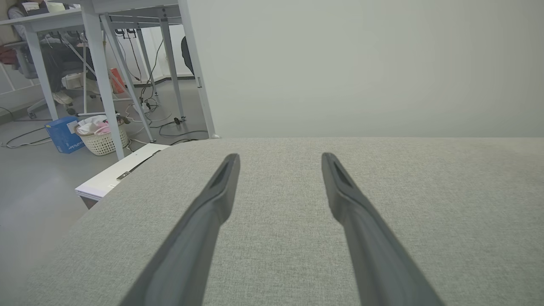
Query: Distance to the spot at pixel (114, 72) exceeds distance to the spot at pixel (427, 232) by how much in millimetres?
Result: about 2335 mm
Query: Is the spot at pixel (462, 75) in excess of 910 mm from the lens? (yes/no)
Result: no
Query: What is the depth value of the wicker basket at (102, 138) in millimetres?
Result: about 1226 mm
